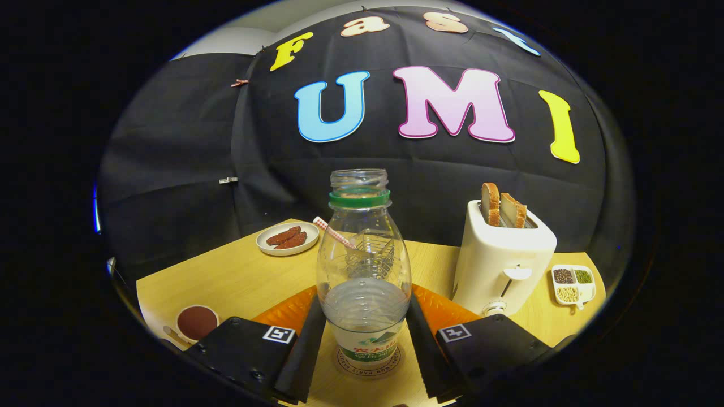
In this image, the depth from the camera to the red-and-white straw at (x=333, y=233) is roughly 9.9 centimeters.
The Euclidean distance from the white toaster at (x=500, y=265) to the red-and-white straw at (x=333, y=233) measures 18.1 centimeters.
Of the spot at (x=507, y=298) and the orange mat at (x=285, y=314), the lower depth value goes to the orange mat at (x=285, y=314).
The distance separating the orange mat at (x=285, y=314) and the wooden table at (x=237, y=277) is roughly 39.5 centimeters.
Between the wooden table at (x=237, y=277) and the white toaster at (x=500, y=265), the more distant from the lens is the wooden table.
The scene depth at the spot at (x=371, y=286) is 9.2 centimeters.
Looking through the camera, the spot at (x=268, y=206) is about 89.7 centimeters away.
